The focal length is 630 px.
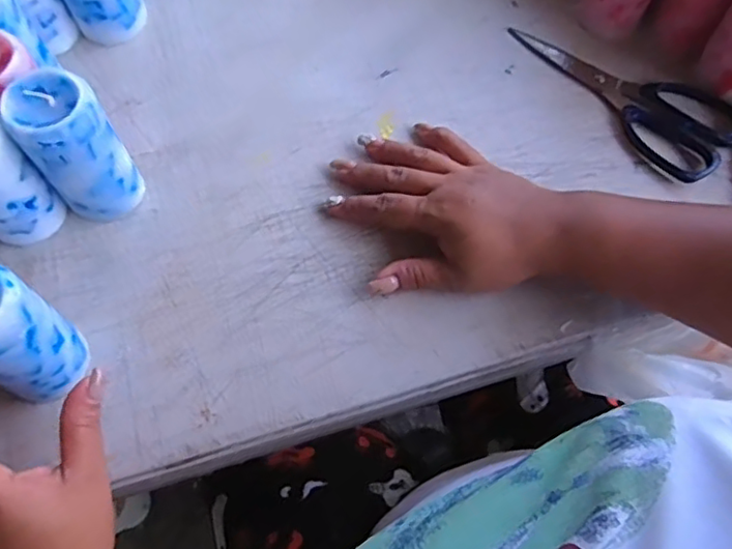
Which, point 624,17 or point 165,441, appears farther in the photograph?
point 624,17

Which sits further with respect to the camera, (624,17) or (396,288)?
(624,17)

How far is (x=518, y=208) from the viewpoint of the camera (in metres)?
0.382

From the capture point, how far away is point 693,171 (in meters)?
0.444

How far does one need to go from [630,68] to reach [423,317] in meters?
0.267

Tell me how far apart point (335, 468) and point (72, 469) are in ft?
0.771

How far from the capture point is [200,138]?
46.1cm

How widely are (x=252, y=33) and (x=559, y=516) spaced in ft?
1.346

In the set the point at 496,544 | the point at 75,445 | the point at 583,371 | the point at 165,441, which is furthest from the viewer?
the point at 583,371

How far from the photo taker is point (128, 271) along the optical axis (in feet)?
1.381

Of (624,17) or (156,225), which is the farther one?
(624,17)

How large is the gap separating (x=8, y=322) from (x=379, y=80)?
307 millimetres

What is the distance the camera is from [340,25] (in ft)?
1.667

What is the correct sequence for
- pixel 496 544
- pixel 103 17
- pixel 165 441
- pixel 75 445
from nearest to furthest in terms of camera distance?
1. pixel 496 544
2. pixel 75 445
3. pixel 165 441
4. pixel 103 17

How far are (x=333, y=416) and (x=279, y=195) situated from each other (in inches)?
6.28

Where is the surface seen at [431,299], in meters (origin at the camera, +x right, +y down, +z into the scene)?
(0.043, 0.017, 0.407)

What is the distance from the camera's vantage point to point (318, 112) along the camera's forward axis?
471 mm

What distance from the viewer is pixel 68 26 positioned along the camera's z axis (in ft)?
1.572

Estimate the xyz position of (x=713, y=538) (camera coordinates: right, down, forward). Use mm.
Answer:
(124, 94, 216)

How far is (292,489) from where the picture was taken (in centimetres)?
49.4

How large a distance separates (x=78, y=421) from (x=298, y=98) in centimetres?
27.4

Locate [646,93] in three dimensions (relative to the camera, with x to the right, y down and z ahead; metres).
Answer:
(0.212, -0.135, 0.469)

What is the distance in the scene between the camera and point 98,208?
42.5 cm
